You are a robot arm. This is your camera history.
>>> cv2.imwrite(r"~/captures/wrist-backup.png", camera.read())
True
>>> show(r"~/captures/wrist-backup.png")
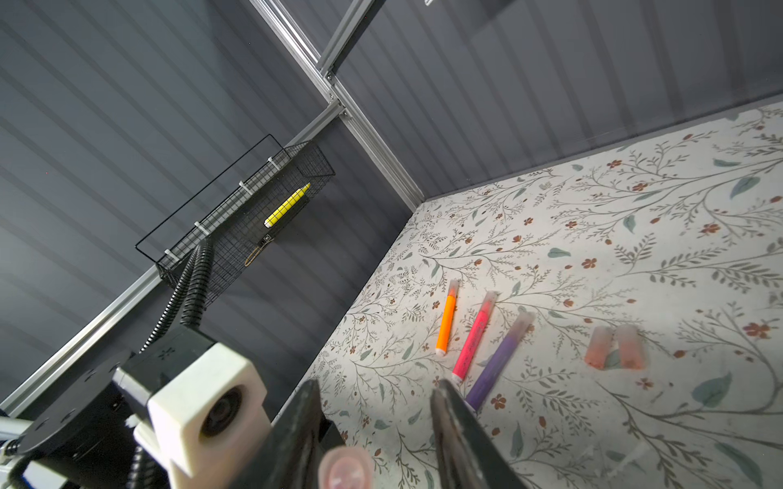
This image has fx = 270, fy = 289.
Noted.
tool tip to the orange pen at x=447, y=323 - 36.4 cm
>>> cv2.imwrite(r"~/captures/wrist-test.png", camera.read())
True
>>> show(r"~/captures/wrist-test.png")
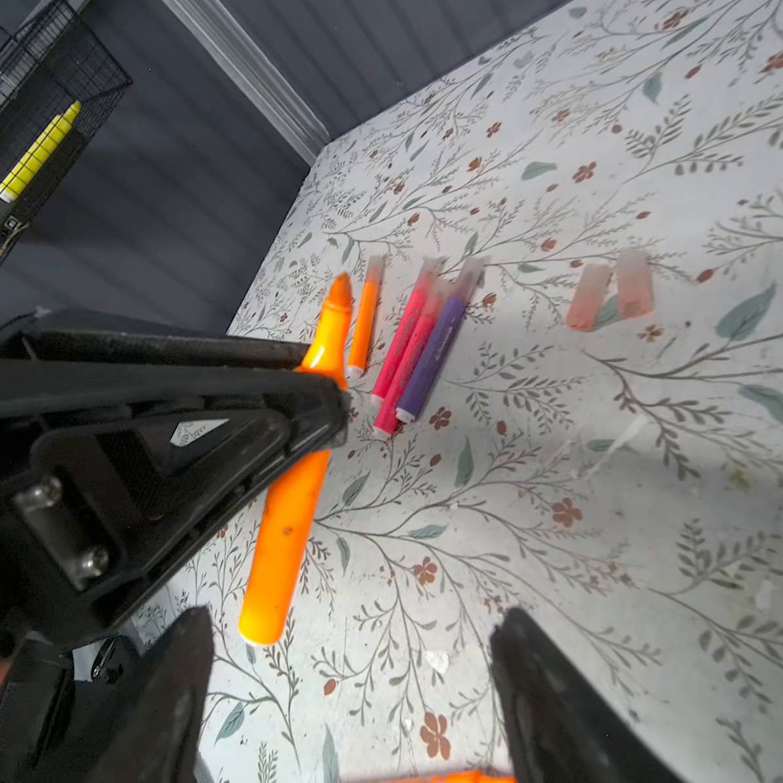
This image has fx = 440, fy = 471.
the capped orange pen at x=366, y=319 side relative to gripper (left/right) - right
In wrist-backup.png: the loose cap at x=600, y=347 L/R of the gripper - right
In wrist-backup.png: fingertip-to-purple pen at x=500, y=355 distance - 29.4 cm
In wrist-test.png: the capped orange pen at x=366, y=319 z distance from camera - 41.2 cm
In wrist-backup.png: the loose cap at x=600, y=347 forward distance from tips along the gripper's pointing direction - 13.2 cm
